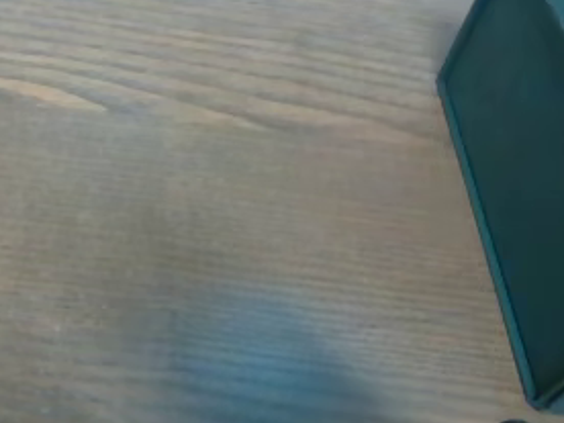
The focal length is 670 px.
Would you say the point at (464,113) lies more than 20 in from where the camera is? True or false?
False

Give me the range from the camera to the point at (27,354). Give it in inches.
8.6 in

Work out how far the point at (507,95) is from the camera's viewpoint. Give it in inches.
11.3 in

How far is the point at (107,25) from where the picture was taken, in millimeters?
343 mm

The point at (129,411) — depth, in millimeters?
214 mm

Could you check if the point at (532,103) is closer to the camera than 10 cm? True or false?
False

